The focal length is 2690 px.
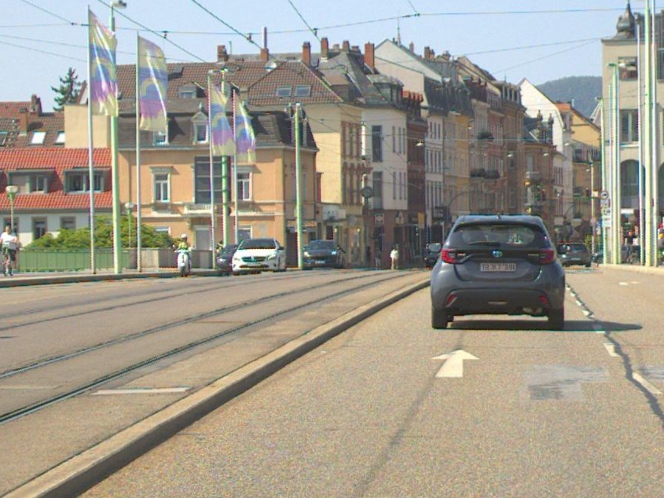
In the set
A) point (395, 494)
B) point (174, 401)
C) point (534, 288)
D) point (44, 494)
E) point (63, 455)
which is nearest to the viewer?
point (44, 494)

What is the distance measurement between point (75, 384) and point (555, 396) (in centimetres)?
402

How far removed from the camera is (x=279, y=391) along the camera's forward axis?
22145 mm

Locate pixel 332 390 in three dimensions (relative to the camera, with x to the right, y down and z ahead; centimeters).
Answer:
(1, 117, 2235)

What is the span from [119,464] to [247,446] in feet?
7.50

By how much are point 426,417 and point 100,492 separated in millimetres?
5632

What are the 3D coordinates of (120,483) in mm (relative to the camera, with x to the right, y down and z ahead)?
(-1163, 1283, 14909)

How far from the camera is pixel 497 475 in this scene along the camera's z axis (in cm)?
1535

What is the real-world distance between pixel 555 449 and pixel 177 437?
2.41 m

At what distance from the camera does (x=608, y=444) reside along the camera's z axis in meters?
17.5

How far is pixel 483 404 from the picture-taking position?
2102 centimetres

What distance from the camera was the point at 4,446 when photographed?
16510 mm

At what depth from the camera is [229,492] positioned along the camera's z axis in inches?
568

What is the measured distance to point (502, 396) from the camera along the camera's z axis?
72.0 feet

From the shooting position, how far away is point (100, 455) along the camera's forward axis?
15677 mm

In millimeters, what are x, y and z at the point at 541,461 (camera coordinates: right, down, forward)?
(1258, 1275, 16203)

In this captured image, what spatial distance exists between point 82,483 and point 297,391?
819 centimetres

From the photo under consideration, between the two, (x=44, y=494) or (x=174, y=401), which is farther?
(x=174, y=401)

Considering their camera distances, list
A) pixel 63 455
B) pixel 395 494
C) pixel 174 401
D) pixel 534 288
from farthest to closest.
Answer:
pixel 534 288
pixel 174 401
pixel 63 455
pixel 395 494

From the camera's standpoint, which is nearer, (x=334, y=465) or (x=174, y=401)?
(x=334, y=465)

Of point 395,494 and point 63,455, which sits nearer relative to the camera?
point 395,494

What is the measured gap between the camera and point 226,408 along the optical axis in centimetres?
1972

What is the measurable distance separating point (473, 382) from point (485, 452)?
6852mm
